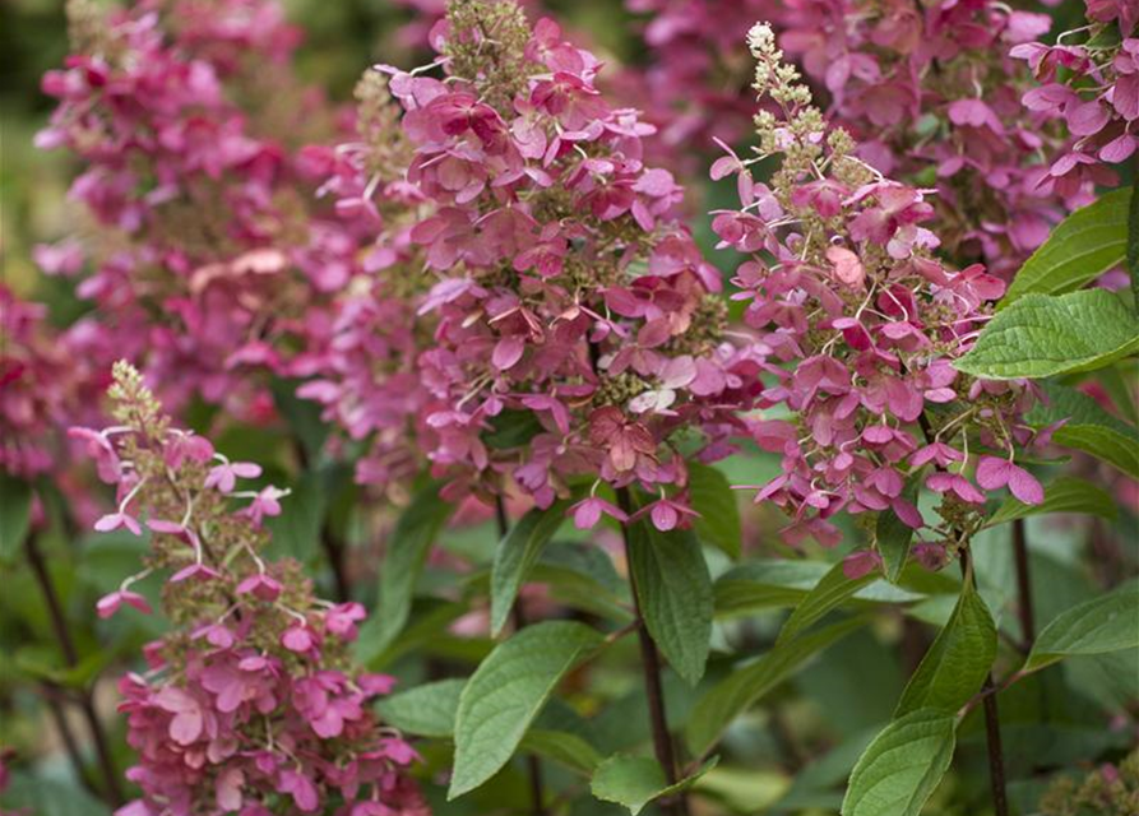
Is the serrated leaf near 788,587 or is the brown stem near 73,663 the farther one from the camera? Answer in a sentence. I think the brown stem.
